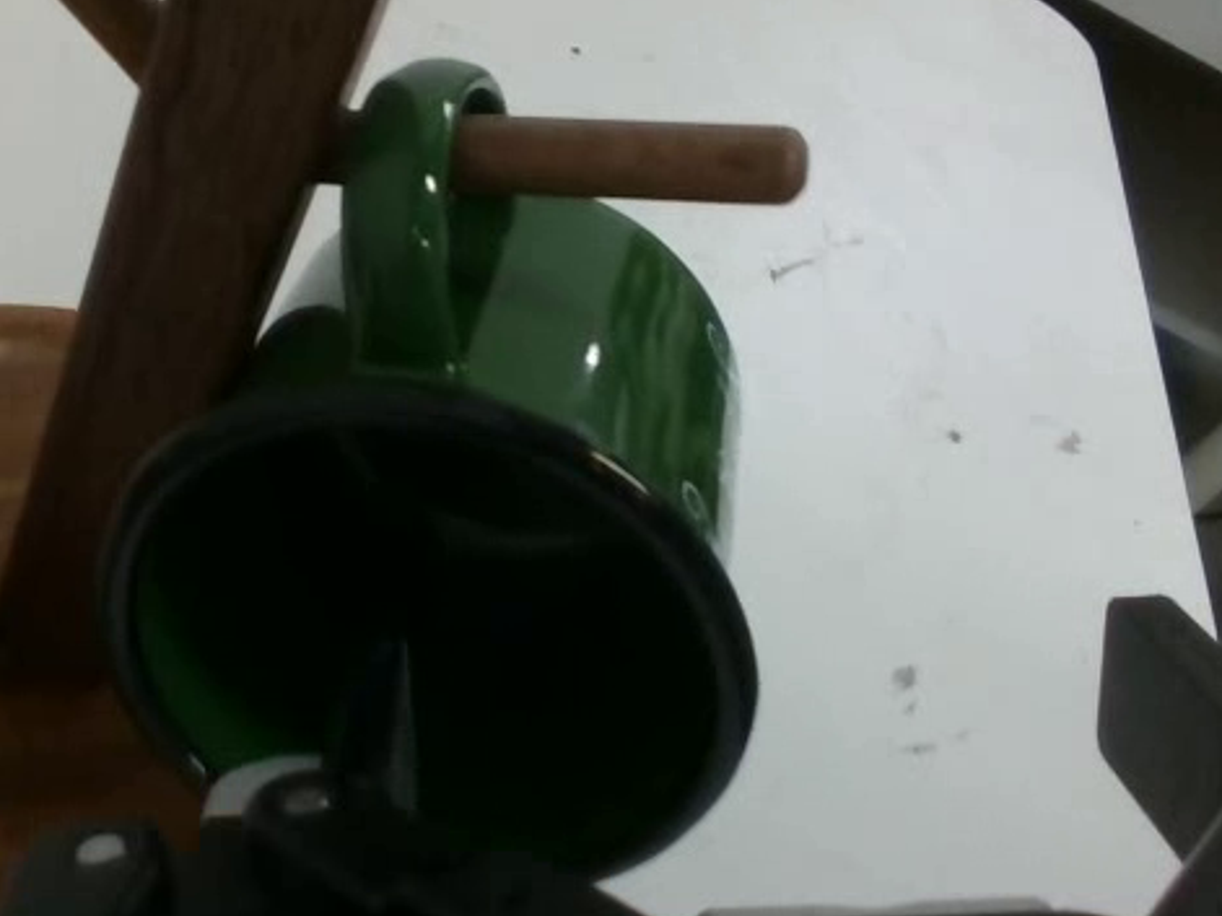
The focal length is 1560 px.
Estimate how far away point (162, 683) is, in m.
0.229
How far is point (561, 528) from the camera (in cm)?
25.7
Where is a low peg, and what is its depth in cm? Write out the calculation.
Pixel: (623, 159)
Edges: (455, 153), (807, 167)
Size in the image = sqrt((807 - 455)**2 + (167 - 153)**2) = 352 px
Actual size ~ 4.4 cm
Depth = focal length * actual size / size in the image = 1560 * 4.4 / 352 = 19.5 cm
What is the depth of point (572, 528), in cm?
25.5
